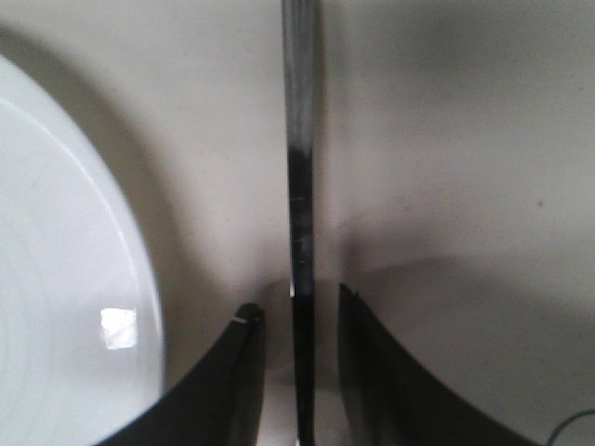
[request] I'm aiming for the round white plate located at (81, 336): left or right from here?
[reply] left
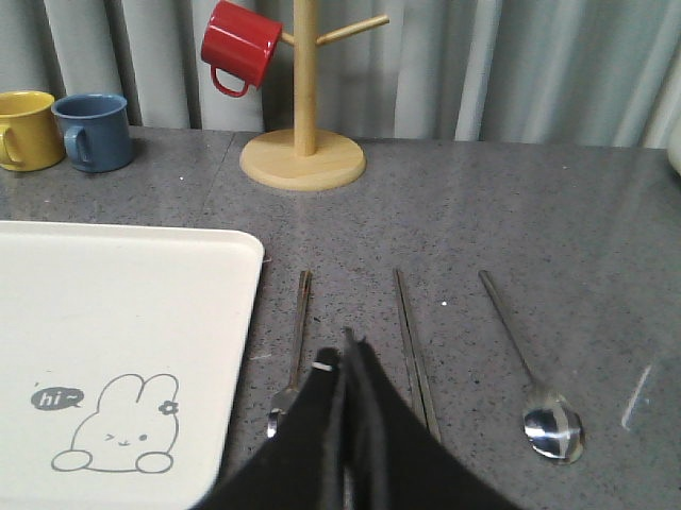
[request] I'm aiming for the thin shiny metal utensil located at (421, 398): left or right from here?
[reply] right
